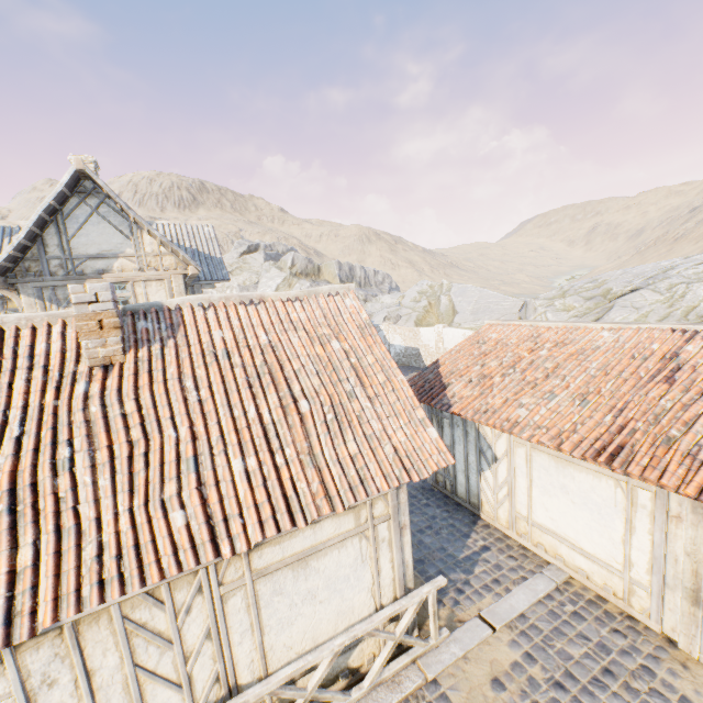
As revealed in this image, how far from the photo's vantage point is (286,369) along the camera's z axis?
611cm

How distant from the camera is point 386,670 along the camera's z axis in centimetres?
532

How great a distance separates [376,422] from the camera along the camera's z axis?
5.85m

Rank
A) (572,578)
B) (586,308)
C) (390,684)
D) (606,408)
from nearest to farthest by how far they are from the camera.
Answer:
(390,684)
(606,408)
(572,578)
(586,308)

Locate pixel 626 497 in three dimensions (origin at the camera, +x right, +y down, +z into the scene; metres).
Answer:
(4.50, 2.38, 5.75)

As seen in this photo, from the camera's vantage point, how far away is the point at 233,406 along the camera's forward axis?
540 cm

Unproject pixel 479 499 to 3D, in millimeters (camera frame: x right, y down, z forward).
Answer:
(3203, 3697, 8797)

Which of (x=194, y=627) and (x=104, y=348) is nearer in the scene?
(x=194, y=627)

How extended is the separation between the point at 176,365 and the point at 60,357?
1546 millimetres

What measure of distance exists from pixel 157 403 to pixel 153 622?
104 inches

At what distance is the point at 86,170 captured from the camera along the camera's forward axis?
930cm

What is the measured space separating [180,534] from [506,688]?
204 inches

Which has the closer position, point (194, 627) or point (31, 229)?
point (194, 627)

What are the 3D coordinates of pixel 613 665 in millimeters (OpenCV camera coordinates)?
(3936, 4712, 5281)

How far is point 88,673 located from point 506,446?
7.54m

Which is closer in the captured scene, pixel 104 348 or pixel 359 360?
pixel 104 348

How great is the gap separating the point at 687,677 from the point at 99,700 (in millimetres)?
7695

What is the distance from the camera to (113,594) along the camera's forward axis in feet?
12.1

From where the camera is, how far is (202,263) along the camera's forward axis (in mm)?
15953

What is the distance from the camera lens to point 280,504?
15.2 feet

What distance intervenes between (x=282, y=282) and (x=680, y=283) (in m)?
42.3

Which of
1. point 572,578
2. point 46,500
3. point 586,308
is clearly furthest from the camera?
point 586,308

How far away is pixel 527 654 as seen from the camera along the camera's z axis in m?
5.55
